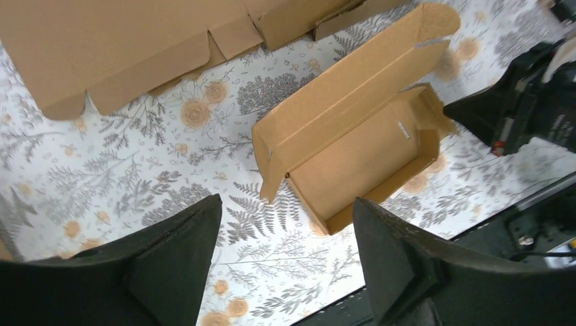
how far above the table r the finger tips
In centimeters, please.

26.7 cm

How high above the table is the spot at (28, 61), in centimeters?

1.7 cm

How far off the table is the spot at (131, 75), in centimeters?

1.8 cm

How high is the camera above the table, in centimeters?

41.4 cm

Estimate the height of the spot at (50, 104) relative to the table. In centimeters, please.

2.0 cm

